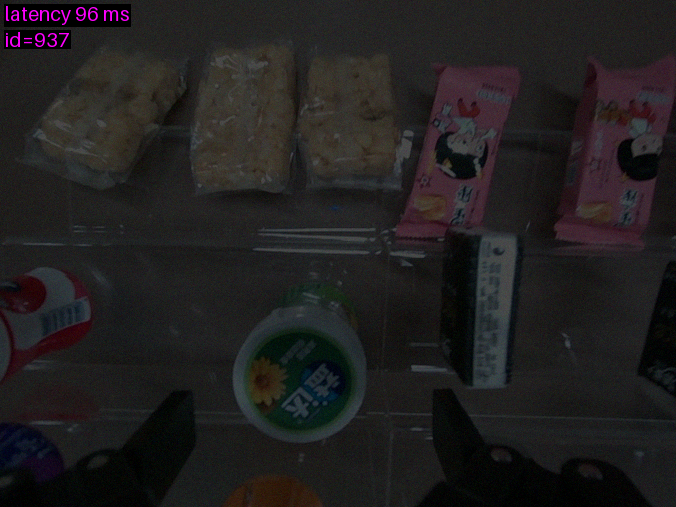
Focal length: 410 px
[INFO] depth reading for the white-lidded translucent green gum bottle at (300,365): 17 cm.
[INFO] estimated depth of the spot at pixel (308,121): 28 cm.
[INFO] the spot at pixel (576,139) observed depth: 28 cm.
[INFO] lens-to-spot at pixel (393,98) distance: 28 cm.
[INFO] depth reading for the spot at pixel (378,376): 33 cm.
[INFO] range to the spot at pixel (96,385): 34 cm.
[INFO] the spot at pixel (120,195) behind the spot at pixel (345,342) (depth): 16 cm.
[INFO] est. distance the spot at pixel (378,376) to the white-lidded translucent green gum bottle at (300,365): 18 cm.
